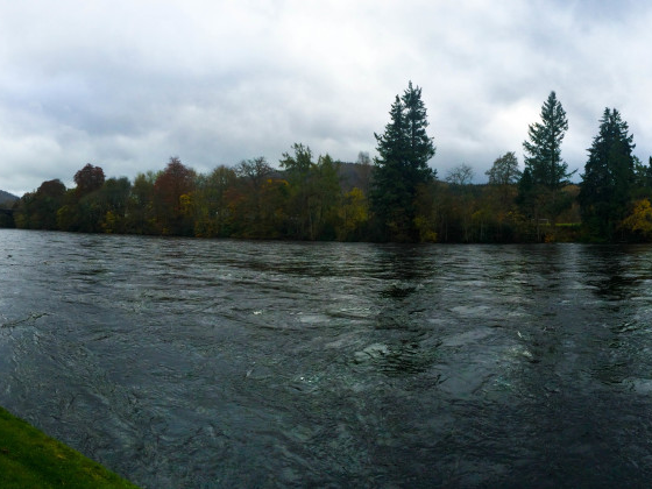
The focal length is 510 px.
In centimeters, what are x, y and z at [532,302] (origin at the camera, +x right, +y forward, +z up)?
(893, 2084, -250)

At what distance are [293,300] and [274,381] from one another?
10946mm

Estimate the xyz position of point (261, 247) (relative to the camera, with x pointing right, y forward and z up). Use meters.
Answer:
(-7.56, 68.15, -0.37)

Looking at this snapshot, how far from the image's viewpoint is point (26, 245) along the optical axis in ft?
226

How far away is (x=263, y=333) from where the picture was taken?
54.2 feet

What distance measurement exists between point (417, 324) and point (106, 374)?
9077mm

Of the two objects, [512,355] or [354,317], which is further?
[354,317]

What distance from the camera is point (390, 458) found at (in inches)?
316

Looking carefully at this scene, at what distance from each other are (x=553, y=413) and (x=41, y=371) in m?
11.4

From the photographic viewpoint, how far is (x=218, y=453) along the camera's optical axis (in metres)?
8.61

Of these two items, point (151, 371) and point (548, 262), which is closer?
point (151, 371)

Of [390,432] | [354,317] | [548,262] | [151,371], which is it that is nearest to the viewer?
[390,432]

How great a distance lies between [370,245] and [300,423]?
214ft

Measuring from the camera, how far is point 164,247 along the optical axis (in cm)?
6677

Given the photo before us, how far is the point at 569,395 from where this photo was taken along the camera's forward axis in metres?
9.93

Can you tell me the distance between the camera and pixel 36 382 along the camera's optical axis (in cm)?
1262

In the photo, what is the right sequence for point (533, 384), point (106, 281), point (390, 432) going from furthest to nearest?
point (106, 281)
point (533, 384)
point (390, 432)

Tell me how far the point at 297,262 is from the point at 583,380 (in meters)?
34.2

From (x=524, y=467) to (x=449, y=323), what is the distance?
10.0m

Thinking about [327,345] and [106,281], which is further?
[106,281]

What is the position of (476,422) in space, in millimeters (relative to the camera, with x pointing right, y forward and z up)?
(2787, 9079, -3276)

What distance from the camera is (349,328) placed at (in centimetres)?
1696

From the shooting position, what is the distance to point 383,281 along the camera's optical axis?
29.7 m
